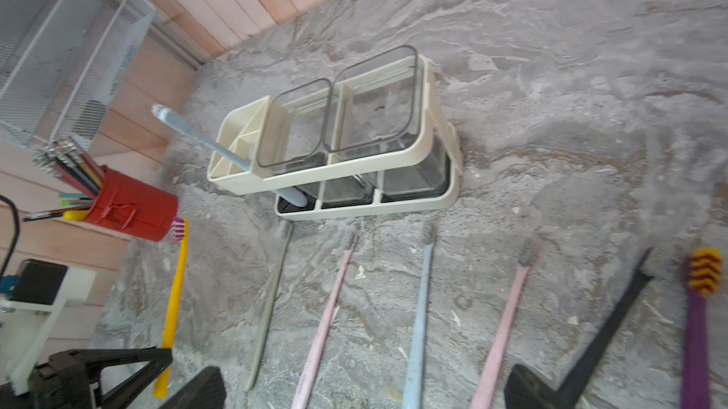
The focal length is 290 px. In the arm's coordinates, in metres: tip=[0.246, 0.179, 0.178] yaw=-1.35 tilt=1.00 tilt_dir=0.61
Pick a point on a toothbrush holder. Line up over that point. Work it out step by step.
Toothbrush holder: pixel (421, 206)
Spot straight below the gripper: (478, 372)
Gap right in the picture ~ -0.031 m
Gap up in the picture ~ 0.136 m
Picture right, in the arm's axes = (cos(yaw), sin(yaw)) = (cos(-1.35), sin(-1.35)) = (0.219, -0.976)
Picture up, in the arm's axes = (-sin(yaw), cos(yaw)) = (0.976, 0.219)
Move = gap right * picture right + gap up * picture up = -0.031 * (0.219, -0.976) + 0.136 * (0.976, 0.219) = (0.126, 0.060) m
Goal = tip + move = (0.246, 0.179) + (0.126, 0.060) = (0.372, 0.239) m
Distance to move = sqrt(0.126**2 + 0.060**2) = 0.140 m
Lined up before the move (within 0.02 m)? 0.140 >= 0.02, so no
